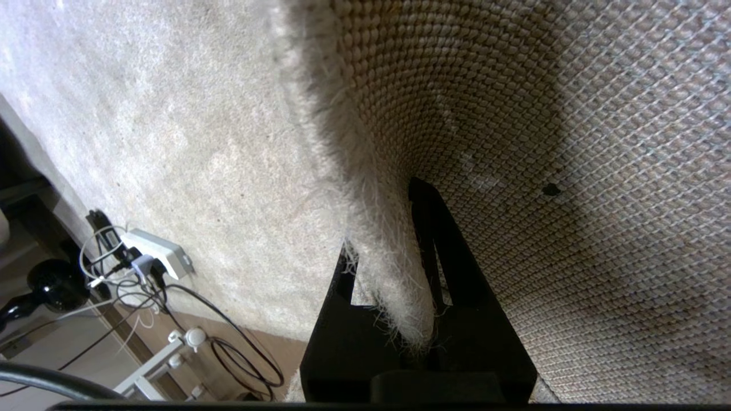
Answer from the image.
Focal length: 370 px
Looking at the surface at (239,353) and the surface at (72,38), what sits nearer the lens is the surface at (72,38).
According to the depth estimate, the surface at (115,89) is 0.466m from the camera.
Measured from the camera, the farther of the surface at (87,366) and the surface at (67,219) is the surface at (87,366).
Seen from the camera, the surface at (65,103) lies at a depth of 0.610m.
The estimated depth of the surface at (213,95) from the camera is 0.347m.
